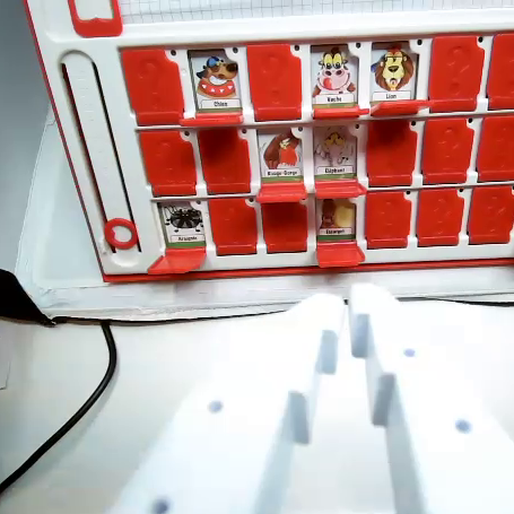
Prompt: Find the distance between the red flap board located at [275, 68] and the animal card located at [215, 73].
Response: 33mm.

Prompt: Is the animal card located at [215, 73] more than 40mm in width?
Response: No.

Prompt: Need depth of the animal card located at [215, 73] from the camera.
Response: 212mm.

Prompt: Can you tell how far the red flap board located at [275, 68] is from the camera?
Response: 208mm.

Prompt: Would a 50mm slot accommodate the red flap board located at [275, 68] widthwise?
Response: Yes.

